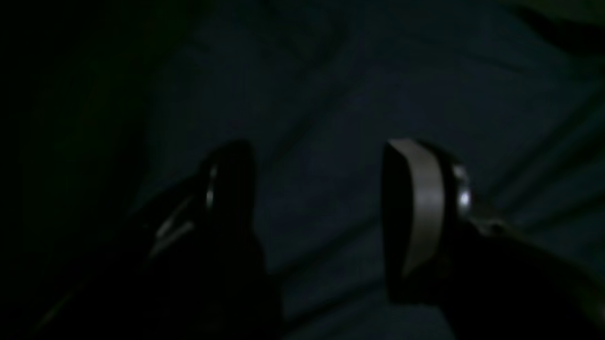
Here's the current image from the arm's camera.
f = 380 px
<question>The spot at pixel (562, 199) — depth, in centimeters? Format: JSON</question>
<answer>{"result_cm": 29.8}</answer>
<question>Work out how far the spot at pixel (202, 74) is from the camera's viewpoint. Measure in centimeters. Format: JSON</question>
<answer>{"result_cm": 30.9}</answer>
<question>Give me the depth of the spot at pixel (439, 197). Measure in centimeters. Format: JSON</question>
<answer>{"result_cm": 8.2}</answer>
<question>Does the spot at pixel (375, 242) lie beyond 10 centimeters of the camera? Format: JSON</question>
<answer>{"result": true}</answer>
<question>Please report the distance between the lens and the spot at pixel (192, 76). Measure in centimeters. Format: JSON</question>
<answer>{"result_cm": 30.7}</answer>
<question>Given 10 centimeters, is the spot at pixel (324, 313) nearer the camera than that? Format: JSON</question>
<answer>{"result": false}</answer>
